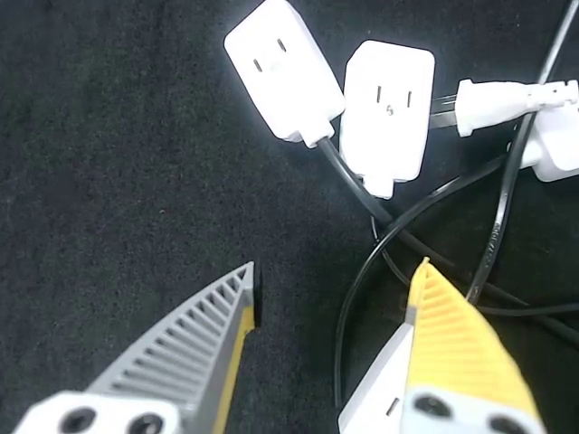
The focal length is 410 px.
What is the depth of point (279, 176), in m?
0.168
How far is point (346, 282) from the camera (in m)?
0.161
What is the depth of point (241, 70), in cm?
15.8
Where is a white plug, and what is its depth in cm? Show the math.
Pixel: (280, 63)
Edge pixels: (251, 95), (322, 54)
Span in the image = √((322 - 251)² + (95 - 54)²) = 82 px
Physical span ≈ 3.1 cm
Distance from the camera = focal length · physical span / span in the image = 410 · 3.1 / 82 = 15.5 cm
